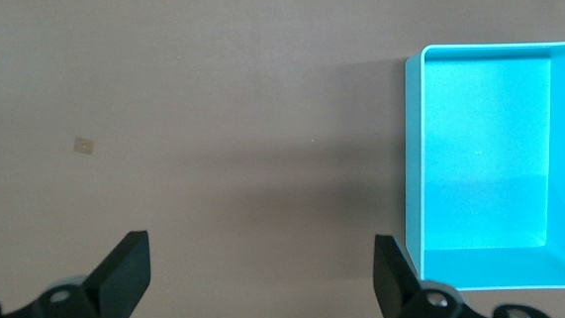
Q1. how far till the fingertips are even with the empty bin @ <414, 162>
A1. Something like 34.9 cm.

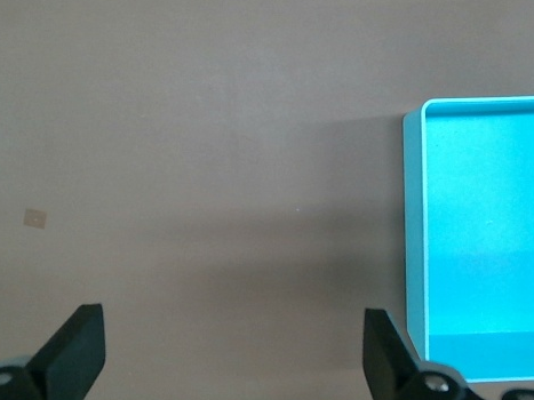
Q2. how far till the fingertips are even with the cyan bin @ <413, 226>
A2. Something like 36.2 cm.

